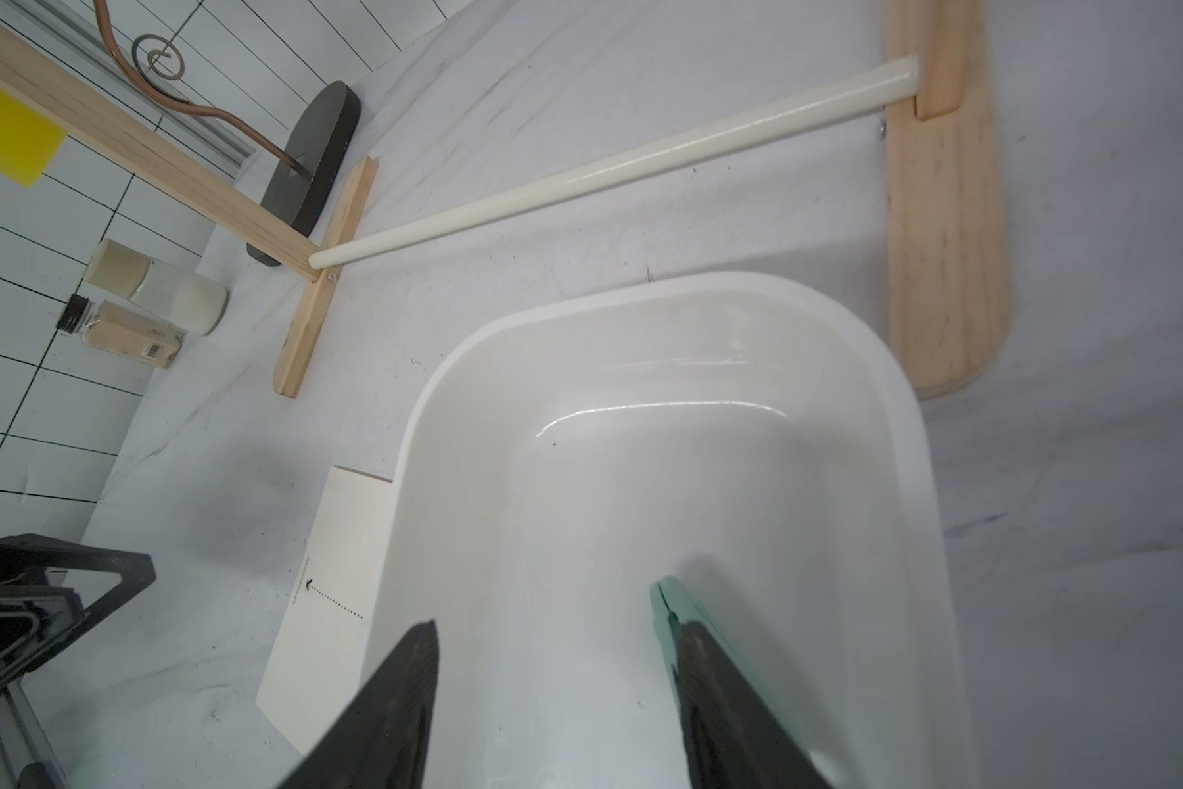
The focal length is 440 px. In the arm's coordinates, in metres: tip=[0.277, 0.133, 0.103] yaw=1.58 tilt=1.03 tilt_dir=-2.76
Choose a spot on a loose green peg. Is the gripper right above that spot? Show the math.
Loose green peg: pixel (666, 602)
Going straight down, the gripper lands at: (662, 642)
Gap right in the picture ≈ 0.003 m
Gap up in the picture ≈ 0.012 m
Picture right, in the arm's axes = (cos(yaw), sin(yaw)) = (cos(1.58), sin(1.58)) = (-0.009, 1.000)
Picture up, in the arm's axes = (-sin(yaw), cos(yaw)) = (-1.000, -0.009)
Move = gap right × picture right + gap up × picture up = 0.003 × (-0.009, 1.000) + 0.012 × (-1.000, -0.009) = (-0.012, 0.003) m
New position = tip + move = (0.277, 0.133) + (-0.012, 0.003) = (0.265, 0.136) m
Distance to move = √((-0.012)² + 0.003²) = 0.012 m
Lined up (within 0.02 m)? 0.012 < 0.02, so yes
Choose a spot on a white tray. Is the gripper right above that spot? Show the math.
White tray: pixel (419, 423)
Going straight down, the gripper lands at: (662, 642)
Gap right in the picture ≈ -0.076 m
Gap up in the picture ≈ 0.072 m
Picture right, in the arm's axes = (cos(yaw), sin(yaw)) = (cos(1.58), sin(1.58)) = (-0.009, 1.000)
Picture up, in the arm's axes = (-sin(yaw), cos(yaw)) = (-1.000, -0.009)
Move = gap right × picture right + gap up × picture up = -0.076 × (-0.009, 1.000) + 0.072 × (-1.000, -0.009) = (-0.071, -0.077) m
New position = tip + move = (0.277, 0.133) + (-0.071, -0.077) = (0.206, 0.056) m
Distance to move = √((-0.071)² + (-0.077)²) = 0.105 m
Lined up (within 0.02 m)? 0.105 ≥ 0.02, so no
